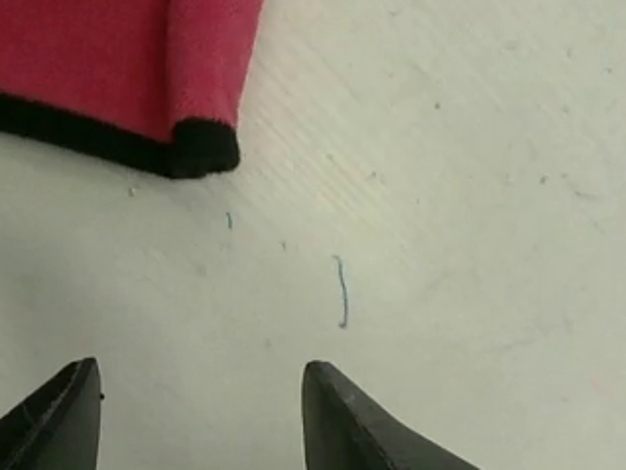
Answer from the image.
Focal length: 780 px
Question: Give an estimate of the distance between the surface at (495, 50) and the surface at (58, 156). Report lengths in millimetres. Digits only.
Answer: 143

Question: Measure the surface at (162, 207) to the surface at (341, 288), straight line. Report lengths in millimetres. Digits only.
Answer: 64

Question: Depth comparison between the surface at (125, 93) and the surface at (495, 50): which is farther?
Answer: surface at (495, 50)

